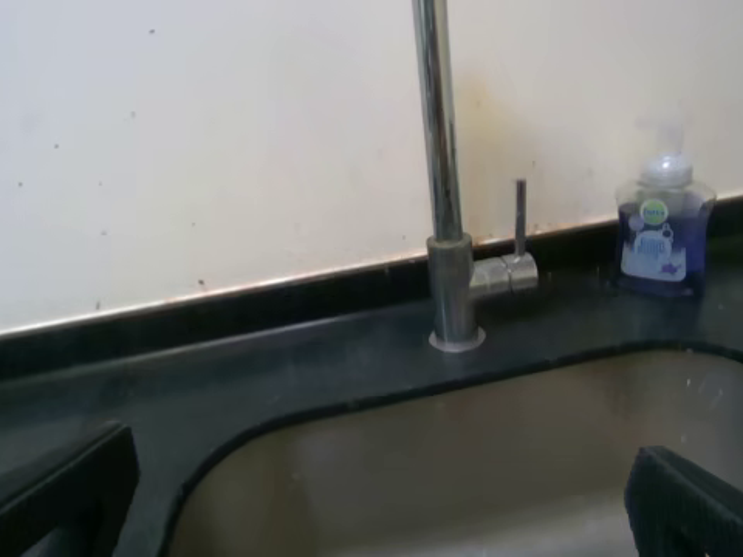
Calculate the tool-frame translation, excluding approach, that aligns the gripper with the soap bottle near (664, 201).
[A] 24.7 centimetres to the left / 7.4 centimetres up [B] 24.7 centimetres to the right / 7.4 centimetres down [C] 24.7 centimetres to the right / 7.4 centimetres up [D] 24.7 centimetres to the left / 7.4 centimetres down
[B]
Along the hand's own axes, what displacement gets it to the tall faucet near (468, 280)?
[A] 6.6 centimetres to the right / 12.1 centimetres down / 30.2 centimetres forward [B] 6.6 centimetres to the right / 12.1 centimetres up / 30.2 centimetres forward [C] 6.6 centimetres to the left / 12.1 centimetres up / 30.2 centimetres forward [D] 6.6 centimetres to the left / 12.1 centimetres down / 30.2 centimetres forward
[A]
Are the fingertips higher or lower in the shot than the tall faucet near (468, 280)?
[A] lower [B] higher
[A]
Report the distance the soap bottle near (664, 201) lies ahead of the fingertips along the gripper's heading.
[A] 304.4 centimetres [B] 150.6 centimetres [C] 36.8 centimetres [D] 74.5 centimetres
[C]
